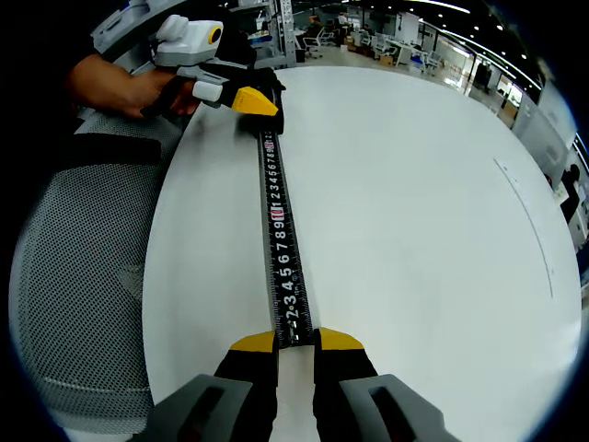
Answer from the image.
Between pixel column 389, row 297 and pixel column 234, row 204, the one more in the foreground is pixel column 389, row 297.
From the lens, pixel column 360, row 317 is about 12.7 cm away.
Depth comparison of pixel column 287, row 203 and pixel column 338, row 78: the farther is pixel column 338, row 78.
